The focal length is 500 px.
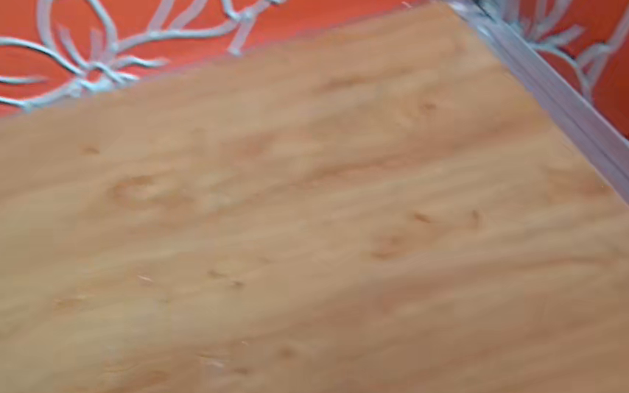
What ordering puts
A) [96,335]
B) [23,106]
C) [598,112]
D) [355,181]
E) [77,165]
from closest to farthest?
1. [96,335]
2. [355,181]
3. [77,165]
4. [598,112]
5. [23,106]

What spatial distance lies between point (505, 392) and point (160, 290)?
0.778 feet

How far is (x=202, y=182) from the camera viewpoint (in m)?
0.422

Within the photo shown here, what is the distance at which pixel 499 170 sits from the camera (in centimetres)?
40.4

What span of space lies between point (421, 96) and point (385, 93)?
3.3 cm

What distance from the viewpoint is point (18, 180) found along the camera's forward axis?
44.3 centimetres

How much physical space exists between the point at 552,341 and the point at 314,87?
29.7 cm

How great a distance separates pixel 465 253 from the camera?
0.356m

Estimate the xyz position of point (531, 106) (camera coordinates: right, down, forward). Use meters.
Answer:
(0.184, -0.071, 0.451)

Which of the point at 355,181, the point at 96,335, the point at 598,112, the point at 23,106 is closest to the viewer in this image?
the point at 96,335

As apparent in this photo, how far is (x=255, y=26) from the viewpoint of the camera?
1.863 ft

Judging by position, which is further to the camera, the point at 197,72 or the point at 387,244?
the point at 197,72

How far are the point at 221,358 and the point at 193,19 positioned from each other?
1.203ft

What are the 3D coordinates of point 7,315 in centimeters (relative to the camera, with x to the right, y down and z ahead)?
(-23.1, 8.4, 34.8)

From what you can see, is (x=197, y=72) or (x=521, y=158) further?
(x=197, y=72)

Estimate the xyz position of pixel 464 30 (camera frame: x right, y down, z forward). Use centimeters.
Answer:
(15.0, -15.7, 53.3)

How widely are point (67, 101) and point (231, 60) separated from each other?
0.197m

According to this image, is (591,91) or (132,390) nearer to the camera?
(132,390)

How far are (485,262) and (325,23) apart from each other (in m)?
0.345

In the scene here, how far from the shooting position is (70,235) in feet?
1.297

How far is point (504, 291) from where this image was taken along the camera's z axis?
1.098ft

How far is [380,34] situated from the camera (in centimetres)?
54.3

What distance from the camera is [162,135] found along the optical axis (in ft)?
1.534
